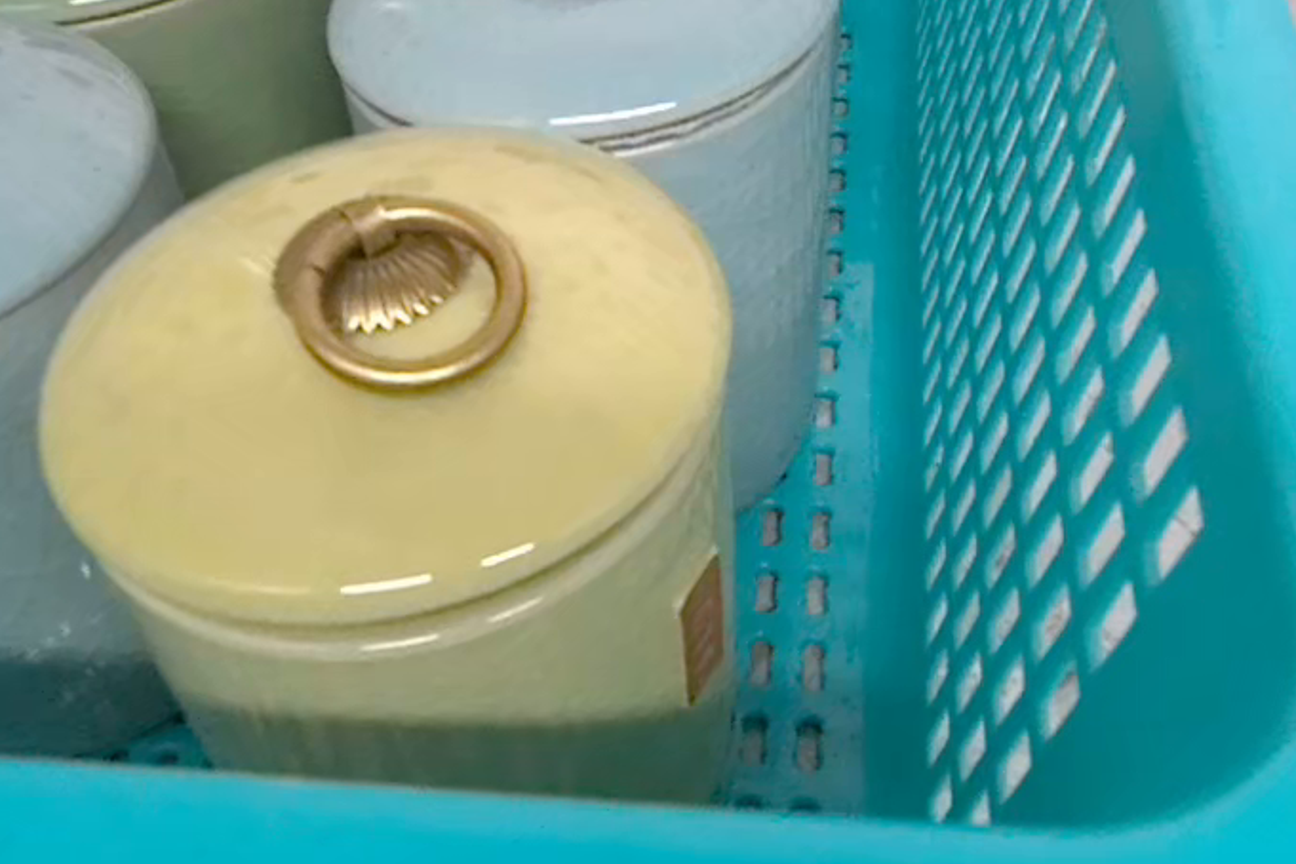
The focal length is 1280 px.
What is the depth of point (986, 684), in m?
0.174
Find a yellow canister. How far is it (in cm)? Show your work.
Location: (381, 392)
Opposite edges: (44, 466), (718, 466)
Apparent span = 718 - 44 = 674 px
Real span: about 7.1 cm
Depth = focal length * real span / apparent span = 1280 * 7.1 / 674 = 13.5 cm
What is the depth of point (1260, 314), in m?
0.119
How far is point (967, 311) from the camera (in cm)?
22.0
